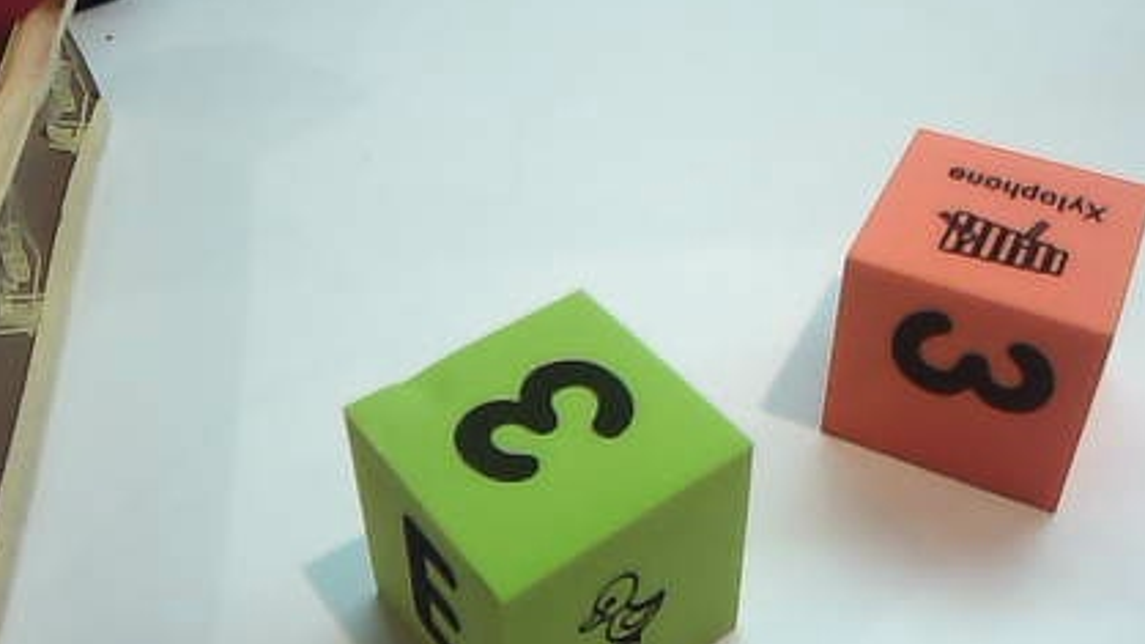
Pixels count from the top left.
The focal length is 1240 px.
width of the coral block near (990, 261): 5 cm
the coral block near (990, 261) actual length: 7 cm
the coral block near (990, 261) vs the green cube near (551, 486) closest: The green cube
